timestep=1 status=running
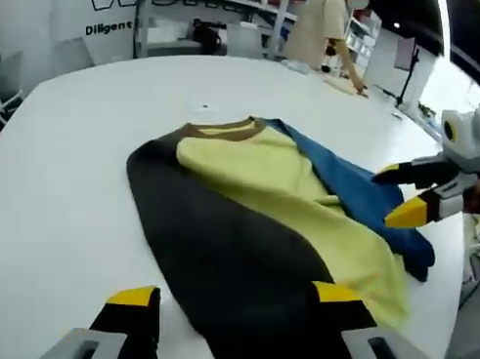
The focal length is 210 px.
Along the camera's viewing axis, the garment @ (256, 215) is 7.2 inches out.
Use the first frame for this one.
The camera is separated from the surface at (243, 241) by 6.2 inches.
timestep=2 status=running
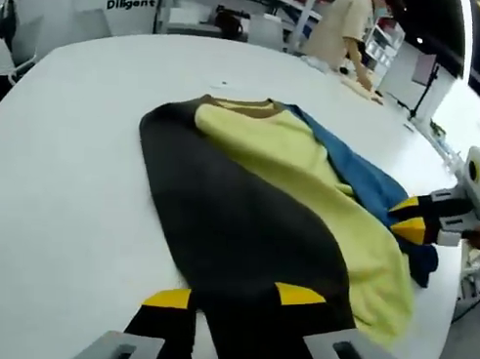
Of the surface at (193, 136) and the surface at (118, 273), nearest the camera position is the surface at (118, 273).
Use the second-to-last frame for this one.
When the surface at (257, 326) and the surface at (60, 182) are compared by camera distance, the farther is the surface at (60, 182).
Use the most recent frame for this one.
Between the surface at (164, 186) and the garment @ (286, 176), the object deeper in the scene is the garment @ (286, 176).
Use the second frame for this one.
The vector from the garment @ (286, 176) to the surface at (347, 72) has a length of 57.6 inches.
